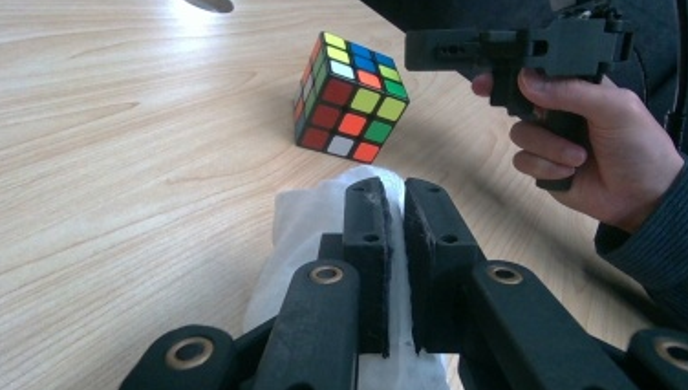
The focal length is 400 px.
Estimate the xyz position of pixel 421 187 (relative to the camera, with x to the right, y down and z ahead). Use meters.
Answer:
(0.021, -0.002, 0.105)

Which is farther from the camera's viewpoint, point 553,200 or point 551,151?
point 553,200

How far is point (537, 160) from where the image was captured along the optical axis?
269mm

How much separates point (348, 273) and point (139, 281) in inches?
4.83

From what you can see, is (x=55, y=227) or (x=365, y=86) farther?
(x=365, y=86)

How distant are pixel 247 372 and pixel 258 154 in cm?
18.9

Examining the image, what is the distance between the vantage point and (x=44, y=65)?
0.220 metres

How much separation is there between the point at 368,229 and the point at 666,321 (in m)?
0.348

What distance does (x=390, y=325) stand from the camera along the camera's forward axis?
8.7 centimetres

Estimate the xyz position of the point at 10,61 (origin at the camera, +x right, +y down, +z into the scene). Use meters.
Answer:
(-0.174, -0.070, 0.212)

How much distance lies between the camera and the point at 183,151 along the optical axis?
0.219 m

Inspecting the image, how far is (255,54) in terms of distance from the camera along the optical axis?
1.062 ft

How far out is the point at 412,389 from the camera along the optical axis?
0.083 meters

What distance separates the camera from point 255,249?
7.64 inches

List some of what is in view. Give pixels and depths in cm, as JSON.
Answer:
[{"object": "wipe", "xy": [310, 218], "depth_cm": 13.2}]

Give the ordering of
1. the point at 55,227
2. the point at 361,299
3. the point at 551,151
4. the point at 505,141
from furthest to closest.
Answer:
the point at 505,141
the point at 551,151
the point at 55,227
the point at 361,299

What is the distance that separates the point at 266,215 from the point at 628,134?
0.217 m

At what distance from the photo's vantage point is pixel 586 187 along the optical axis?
0.273 metres
